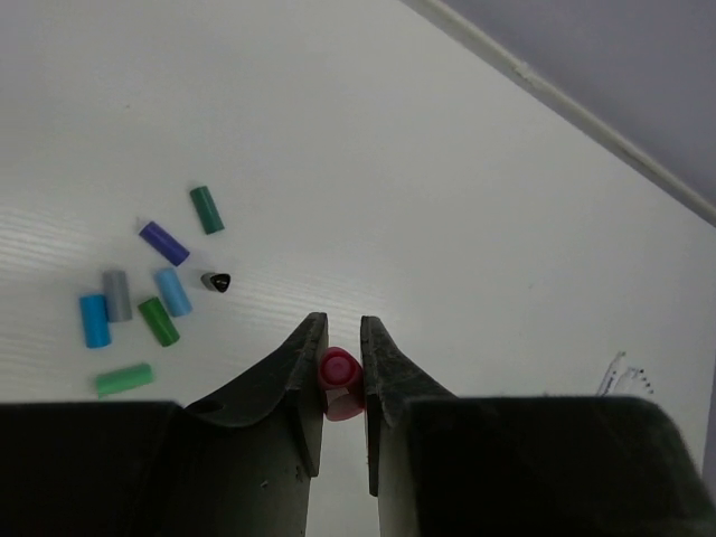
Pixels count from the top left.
Compare the depth of point (465, 273) and point (62, 507). Which is farther? Tell me briefly. Answer: The more distant is point (465, 273).
Work out how much farther point (355, 273) lies from the camera than point (194, 140) does. Tell me briefly. Answer: Roughly 0.062 m farther from the camera.
Find the depth of point (124, 323). Tell me briefly. Answer: Its depth is about 0.264 m.
Checking: how far is point (198, 297) from my camera right now? Tell me briefly. Answer: The depth is 0.285 m.
I'm wondering how far point (124, 323) is from point (194, 140). Tell me briefly. Answer: Estimated: 0.124 m.
How far away does point (250, 54) sit from the point where this was shot? Tell me briefly. Answer: The camera is 0.301 m from point (250, 54).
